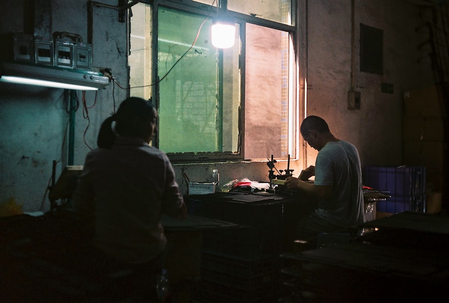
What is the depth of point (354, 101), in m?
7.320
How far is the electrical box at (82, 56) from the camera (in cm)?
385.5
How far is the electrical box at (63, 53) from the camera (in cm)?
372.9
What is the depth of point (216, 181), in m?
5.258
